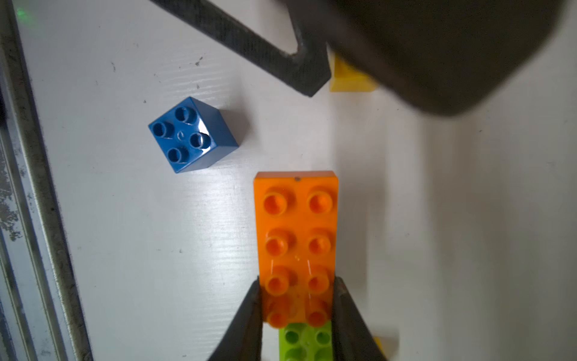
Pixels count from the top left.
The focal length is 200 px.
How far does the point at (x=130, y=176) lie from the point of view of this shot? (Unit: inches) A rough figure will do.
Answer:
Approx. 6 inches.
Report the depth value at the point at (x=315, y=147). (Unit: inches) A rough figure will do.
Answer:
Approx. 6 inches.
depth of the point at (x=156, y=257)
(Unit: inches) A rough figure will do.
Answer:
Approx. 7 inches.
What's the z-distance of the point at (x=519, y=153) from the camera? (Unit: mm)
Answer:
Approx. 150 millimeters.
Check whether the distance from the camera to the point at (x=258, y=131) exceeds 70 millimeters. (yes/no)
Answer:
Yes.
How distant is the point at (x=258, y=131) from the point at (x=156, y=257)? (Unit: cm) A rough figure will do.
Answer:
Approx. 13 centimeters.
